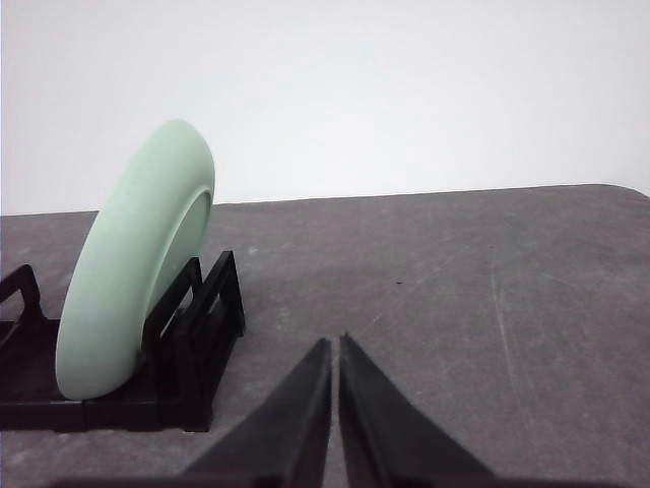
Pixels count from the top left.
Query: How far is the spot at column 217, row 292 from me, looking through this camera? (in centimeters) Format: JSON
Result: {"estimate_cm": 34.1}
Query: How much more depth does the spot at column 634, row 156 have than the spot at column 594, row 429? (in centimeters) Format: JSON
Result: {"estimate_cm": 42.7}
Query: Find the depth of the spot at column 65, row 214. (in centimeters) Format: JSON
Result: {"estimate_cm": 74.2}
